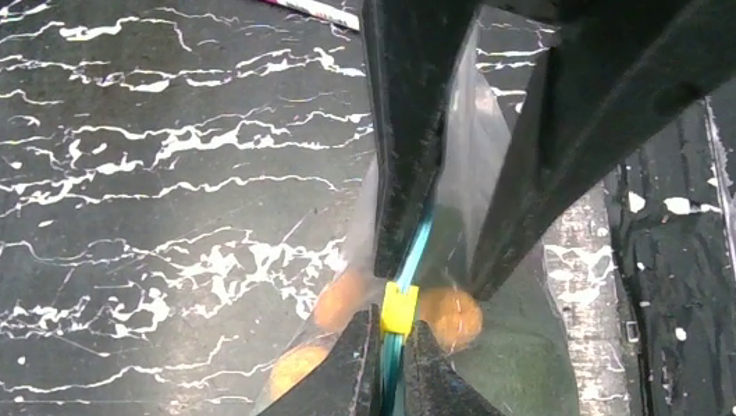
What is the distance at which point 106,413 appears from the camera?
404 millimetres

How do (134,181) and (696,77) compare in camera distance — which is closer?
(696,77)

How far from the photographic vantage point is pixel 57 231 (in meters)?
0.46

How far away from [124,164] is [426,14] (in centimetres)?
41.7

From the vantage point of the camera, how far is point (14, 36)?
53.2 cm

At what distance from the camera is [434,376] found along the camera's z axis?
0.10m

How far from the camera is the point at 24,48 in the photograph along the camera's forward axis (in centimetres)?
52.7

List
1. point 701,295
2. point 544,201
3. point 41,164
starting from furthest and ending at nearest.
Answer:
point 41,164
point 701,295
point 544,201

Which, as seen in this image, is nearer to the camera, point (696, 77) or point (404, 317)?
point (696, 77)

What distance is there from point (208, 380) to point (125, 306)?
8.3 cm

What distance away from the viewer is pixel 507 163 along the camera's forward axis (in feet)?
0.53

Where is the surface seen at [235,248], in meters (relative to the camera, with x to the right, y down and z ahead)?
(-0.094, 0.030, 0.435)

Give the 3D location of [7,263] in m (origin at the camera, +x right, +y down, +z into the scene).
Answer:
(-0.266, 0.042, 0.455)

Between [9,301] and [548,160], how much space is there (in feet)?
1.44

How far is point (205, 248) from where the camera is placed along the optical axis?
0.44m

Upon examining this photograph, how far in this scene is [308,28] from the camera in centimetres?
49.6

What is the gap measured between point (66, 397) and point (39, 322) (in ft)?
0.20

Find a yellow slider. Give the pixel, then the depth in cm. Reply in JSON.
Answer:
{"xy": [398, 309], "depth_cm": 13.7}

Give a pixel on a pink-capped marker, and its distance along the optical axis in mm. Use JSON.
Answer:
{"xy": [295, 0], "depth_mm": 496}
